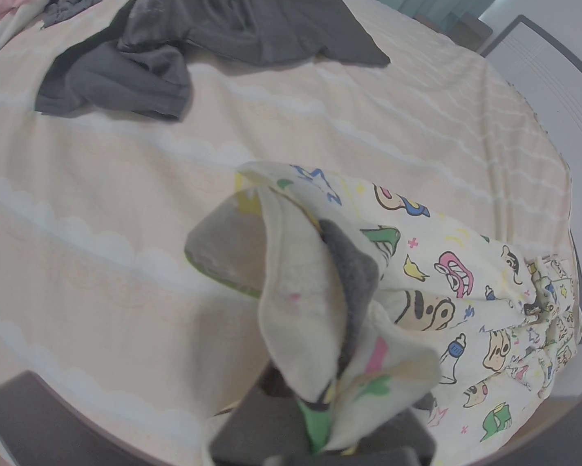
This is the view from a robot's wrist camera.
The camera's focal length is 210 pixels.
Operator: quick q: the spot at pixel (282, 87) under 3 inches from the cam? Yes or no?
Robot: No
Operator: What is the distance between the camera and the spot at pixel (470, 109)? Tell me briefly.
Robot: It's roughly 12 inches from the lens.
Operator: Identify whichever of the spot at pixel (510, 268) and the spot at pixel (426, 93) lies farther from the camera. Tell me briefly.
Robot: The spot at pixel (426, 93) is the farther one.
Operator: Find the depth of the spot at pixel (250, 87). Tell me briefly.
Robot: Depth: 6 inches.
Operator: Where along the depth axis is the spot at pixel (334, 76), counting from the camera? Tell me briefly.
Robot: Estimated at 8 inches.
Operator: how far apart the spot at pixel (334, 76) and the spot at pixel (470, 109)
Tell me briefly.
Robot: I'd say 15 inches.
